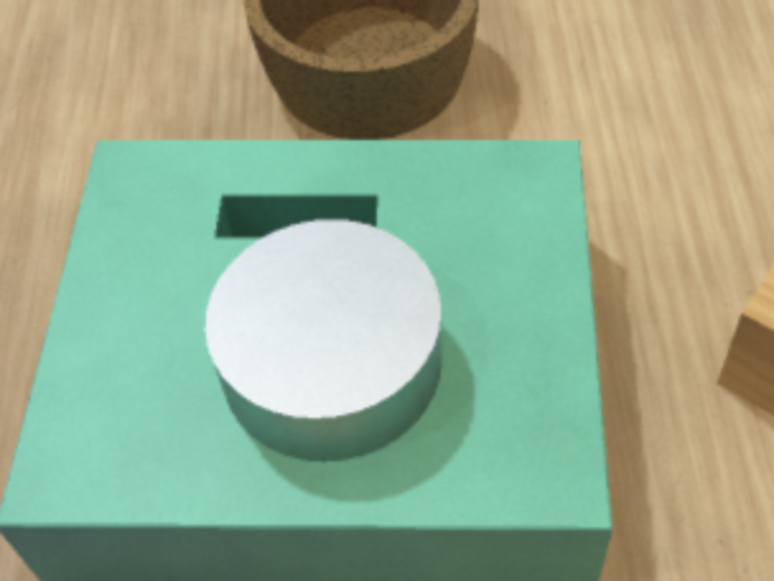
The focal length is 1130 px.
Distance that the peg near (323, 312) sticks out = 0.018 metres
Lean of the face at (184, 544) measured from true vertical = 0°
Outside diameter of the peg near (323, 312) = 0.046 metres
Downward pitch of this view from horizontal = 55°
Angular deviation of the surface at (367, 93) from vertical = 4°
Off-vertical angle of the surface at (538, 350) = 90°
